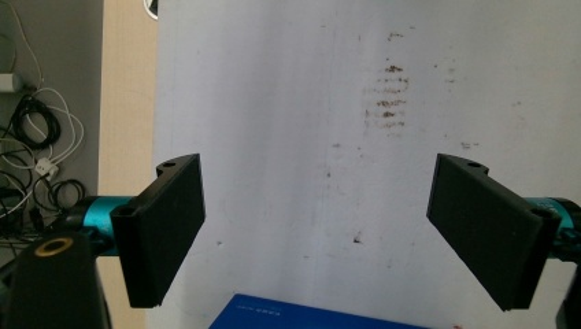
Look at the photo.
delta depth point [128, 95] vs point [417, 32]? ~8.4 cm
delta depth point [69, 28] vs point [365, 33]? ~80.8 cm
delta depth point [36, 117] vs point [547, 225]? ~108.5 cm
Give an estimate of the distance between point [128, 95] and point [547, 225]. ~42.1 cm
